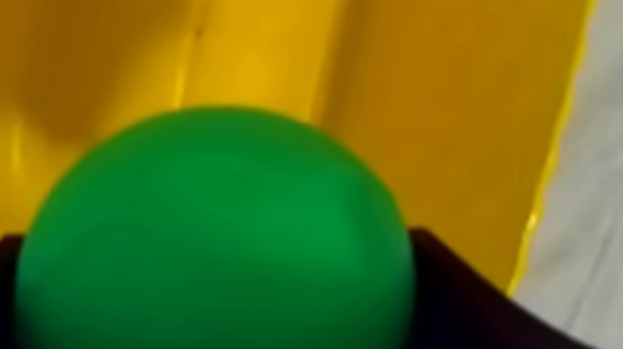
Prompt: how far between the pear @ (x=213, y=277) and point (x=484, y=56)
(in cm)
Response: About 15.1 cm

Prompt: how far between point (x=602, y=139) and point (x=562, y=163)
(in cm)
Response: About 2.4 cm

Prompt: how far between point (x=470, y=242) and point (x=288, y=328)
(in cm)
Response: About 12.7 cm

Prompt: how far between point (x=207, y=229) and point (x=369, y=96)
(in cm)
Response: About 18.6 cm

Prompt: Estimate depth: point (x=484, y=56). (in cm)
Response: About 23.0 cm

Prompt: the pear @ (x=213, y=277) further from lens than point (x=470, y=242)
Return a boolean.
Response: False

